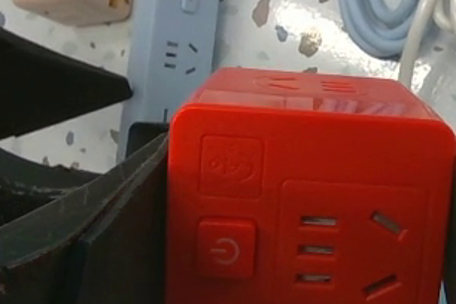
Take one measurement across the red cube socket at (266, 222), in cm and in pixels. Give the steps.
Actual size ≈ 5.6 cm
Edge pixels: (169, 216), (444, 233)
Size in the image = √((444 − 169)² + (233 − 216)²) = 276 px
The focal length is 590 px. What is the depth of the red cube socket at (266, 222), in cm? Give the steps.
Depth = focal length × actual size ÷ size in the image = 590 × 5.6 ÷ 276 = 12.0 cm
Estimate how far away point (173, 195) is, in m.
0.118
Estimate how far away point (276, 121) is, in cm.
11.7
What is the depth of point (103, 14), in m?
0.394
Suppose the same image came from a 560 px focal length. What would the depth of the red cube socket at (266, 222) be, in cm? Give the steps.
Depth = focal length × actual size ÷ size in the image = 560 × 5.6 ÷ 276 = 11.4 cm
